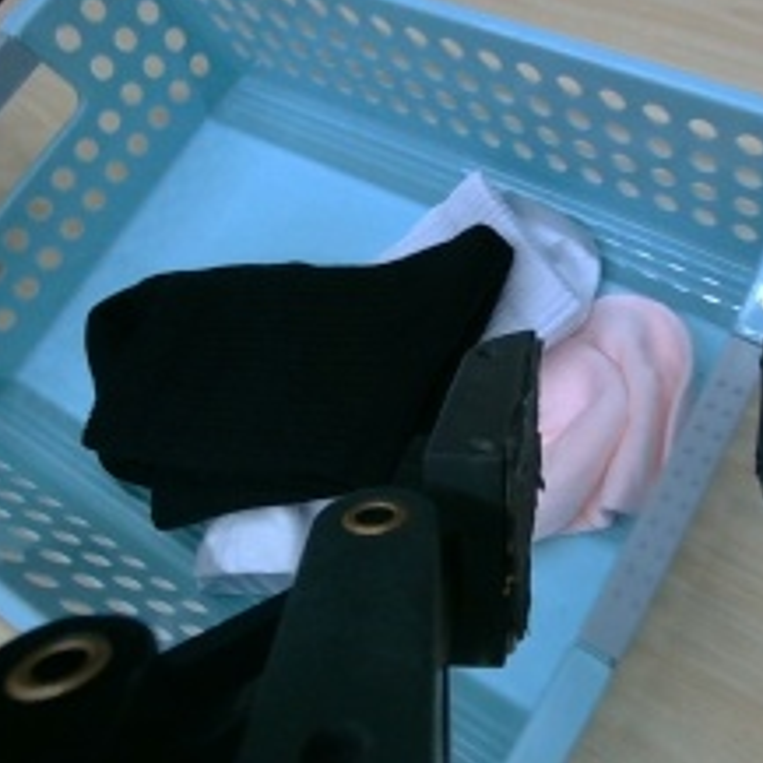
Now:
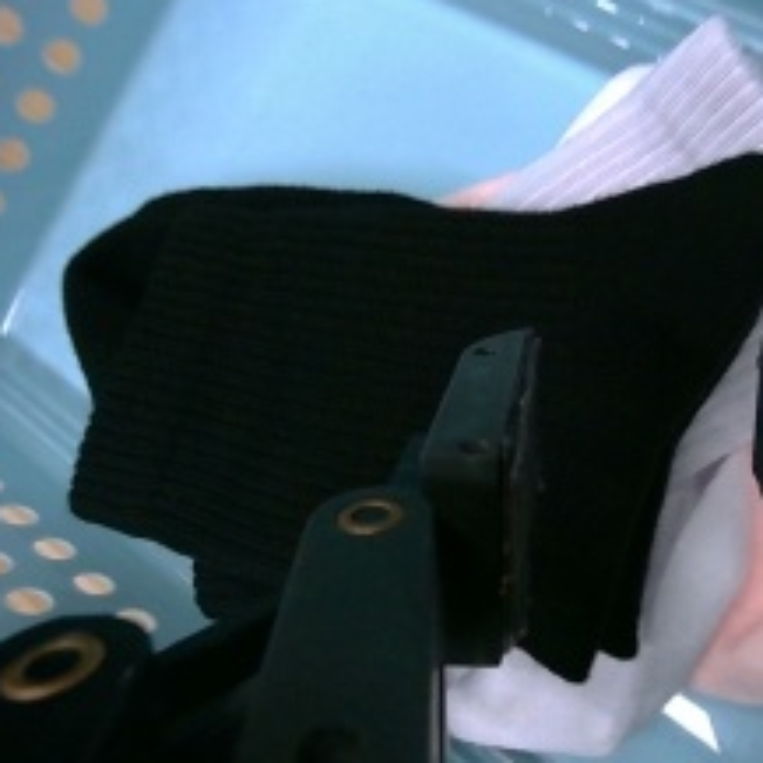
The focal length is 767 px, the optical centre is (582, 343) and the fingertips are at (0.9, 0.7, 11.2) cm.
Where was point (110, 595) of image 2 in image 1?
[83, 528]
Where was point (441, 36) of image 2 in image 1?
[333, 188]
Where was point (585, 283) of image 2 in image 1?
[399, 300]
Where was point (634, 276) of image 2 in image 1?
[426, 294]
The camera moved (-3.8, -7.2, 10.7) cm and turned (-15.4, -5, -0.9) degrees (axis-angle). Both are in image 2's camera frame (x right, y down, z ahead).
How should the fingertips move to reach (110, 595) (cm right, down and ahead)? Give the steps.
In image 1: (83, 528)
Lens distortion: small
Corrected for the turn = (83, 528) rotated by (15.4, 5, 0.9) degrees = (183, 308)
Shift in y = 308 - 595 = -287 px
Pixels from centre = 308 - 343 = -35 px
Depth = (focal length * move down - pixels from centre * move ahead) / shift = (767 * (-7.2) - (-35) * 10.7) / (-287) = (-5522.4 - (-374.5)) / (-287) = -5147.9 / (-287) = 17.9 cm
Right of the camera = (x - centre x) * depth / focal length = (110 - 582) * 17.9 / 767 = -11.0 cm
Down from the camera = (y - centre y) * depth / focal length = (595 - 343) * 17.9 / 767 = 5.9 cm
From the fingertips = (right, down, depth) - fingertips = (-11.0, 5.9, 17.9) - (0.9, 0.7, 11.2) = (-11.9, 5.2, 6.7) cm
Is that point where the fingertips would close? no
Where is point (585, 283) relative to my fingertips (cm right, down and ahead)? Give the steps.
In image 1: (399, 300)
Lens distortion: small
Corrected for the turn = (399, 300) rotated by (15.4, 5, 0.9) degrees = (463, 85)
Shift in y = 85 - 283 = -198 px
Pixels from centre = 85 - 343 = -258 px
Depth = (focal length * move down - pixels from centre * move ahead) / shift = (767 * (-7.2) - (-258) * 10.7) / (-198) = (-5522.4 - (-2760.6)) / (-198) = -2761.8 / (-198) = 13.9 cm
Right of the camera = (x - centre x) * depth / focal length = (585 - 582) * 13.9 / 767 = 0.1 cm
Down from the camera = (y - centre y) * depth / focal length = (283 - 343) * 13.9 / 767 = -1.1 cm
From the fingertips = (right, down, depth) - fingertips = (0.1, -1.1, 13.9) - (0.9, 0.7, 11.2) = (-0.8, -1.8, 2.7) cm
Is that point where the fingertips would close? no
